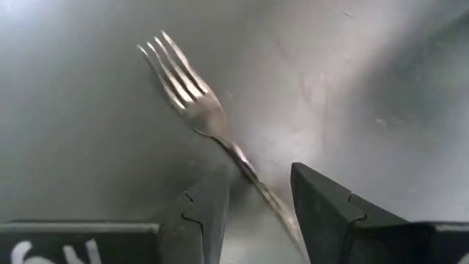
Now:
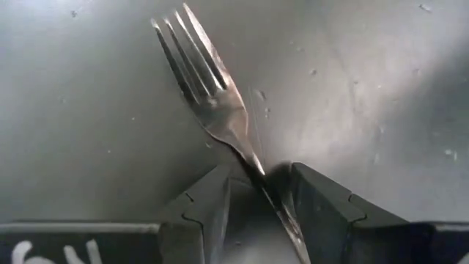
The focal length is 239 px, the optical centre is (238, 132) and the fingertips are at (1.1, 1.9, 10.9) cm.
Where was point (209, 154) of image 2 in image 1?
[198, 148]
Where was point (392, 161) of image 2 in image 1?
[342, 137]
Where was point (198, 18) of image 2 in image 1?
[174, 42]
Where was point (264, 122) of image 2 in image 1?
[238, 117]
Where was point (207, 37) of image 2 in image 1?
[183, 56]
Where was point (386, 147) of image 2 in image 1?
[337, 126]
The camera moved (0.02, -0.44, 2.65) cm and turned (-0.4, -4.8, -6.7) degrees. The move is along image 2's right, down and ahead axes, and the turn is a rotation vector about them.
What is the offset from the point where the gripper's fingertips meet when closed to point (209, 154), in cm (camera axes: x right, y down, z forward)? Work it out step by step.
In image 1: (198, 148)
Lens distortion: small
With the camera's turn undone = (198, 148) rotated by (0.4, 4.8, 6.7) degrees = (217, 143)
Disparity in y = 143 - 154 = -11 px
Pixels from centre = 143 - 132 = 11 px
Depth = (focal length * move down - pixels from centre * move ahead) / disparity = (239 * (-0.44) - 11 * 2.65) / (-11) = (-105.16 - 29.15) / (-11) = -134.31 / (-11) = 12.2 cm
Right of the camera = (x - centre x) * depth / focal length = (209 - 238) * 12.2 / 239 = -1.5 cm
Down from the camera = (y - centre y) * depth / focal length = (154 - 132) * 12.2 / 239 = 1.1 cm
Offset = (right, down, depth) - fingertips = (-1.5, 1.1, 12.2) - (1.1, 1.9, 10.9) = (-2.6, -0.8, 1.3) cm
Would closing now pinch that exact spot? maybe
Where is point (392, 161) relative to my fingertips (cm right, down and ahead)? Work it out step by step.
In image 1: (342, 137)
Lens distortion: small
With the camera's turn undone = (342, 137) rotated by (0.4, 4.8, 6.7) degrees = (365, 149)
Disparity in x = 365 - 392 = -27 px
Pixels from centre = 365 - 238 = 127 px
Depth = (focal length * move right - pixels from centre * move ahead) / disparity = (239 * 0.02 - 127 * 2.65) / (-27) = (4.78 - 336.55) / (-27) = -331.77 / (-27) = 12.3 cm
Right of the camera = (x - centre x) * depth / focal length = (392 - 238) * 12.3 / 239 = 7.9 cm
Down from the camera = (y - centre y) * depth / focal length = (161 - 132) * 12.3 / 239 = 1.5 cm
Offset = (right, down, depth) - fingertips = (7.9, 1.5, 12.3) - (1.1, 1.9, 10.9) = (6.8, -0.4, 1.4) cm
Would closing now pinch that exact spot? no
